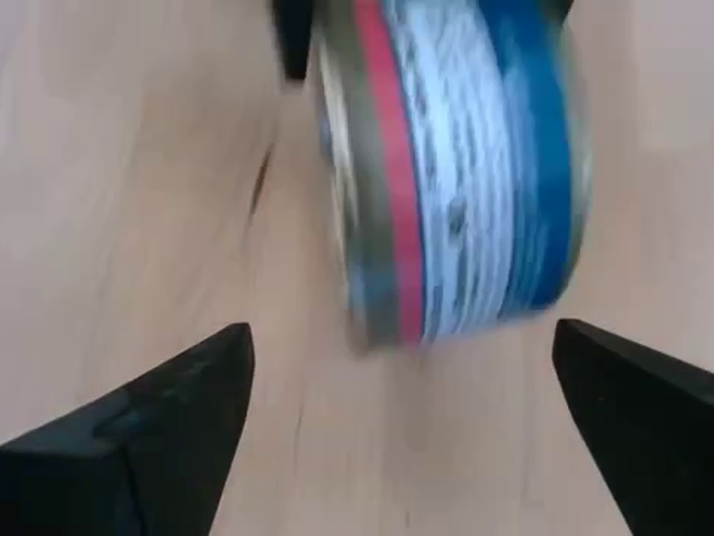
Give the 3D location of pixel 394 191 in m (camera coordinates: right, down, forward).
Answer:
(0.006, -0.012, 0.076)

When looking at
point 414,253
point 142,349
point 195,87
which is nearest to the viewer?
point 414,253

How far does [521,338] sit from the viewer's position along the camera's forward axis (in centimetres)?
16.5

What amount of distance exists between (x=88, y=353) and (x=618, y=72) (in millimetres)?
221

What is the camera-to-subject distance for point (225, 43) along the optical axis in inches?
6.79

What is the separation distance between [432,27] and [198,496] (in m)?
0.087

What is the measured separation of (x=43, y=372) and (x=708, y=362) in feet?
0.724

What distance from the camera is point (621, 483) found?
0.276 feet

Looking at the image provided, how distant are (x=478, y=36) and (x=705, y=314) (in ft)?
0.518

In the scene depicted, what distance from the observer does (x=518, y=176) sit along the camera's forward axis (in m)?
0.078

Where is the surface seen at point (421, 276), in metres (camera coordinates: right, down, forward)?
(0.011, 0.001, 0.082)

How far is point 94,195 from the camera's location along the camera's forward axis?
15.3cm

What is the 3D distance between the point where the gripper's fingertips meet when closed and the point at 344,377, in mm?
48

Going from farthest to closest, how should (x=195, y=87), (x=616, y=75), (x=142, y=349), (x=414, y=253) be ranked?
(x=616, y=75), (x=195, y=87), (x=142, y=349), (x=414, y=253)

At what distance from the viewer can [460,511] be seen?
149mm

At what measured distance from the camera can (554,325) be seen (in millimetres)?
167

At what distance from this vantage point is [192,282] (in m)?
0.152

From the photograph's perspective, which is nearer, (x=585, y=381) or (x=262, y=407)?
(x=585, y=381)

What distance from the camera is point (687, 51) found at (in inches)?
8.10

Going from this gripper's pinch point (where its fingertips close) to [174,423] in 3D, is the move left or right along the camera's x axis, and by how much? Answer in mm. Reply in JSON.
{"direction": "left", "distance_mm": 37}

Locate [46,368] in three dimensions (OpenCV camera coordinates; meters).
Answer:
(-0.091, 0.029, 0.140)

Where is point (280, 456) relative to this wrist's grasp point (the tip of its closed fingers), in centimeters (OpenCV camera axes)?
(-3.2, 3.8, 3.5)

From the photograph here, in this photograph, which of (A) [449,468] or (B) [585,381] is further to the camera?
(A) [449,468]

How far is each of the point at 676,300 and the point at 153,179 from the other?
18.9 cm

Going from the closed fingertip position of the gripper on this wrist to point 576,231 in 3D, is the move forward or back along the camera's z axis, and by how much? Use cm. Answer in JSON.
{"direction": "back", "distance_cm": 2.6}

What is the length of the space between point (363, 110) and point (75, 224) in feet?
0.382
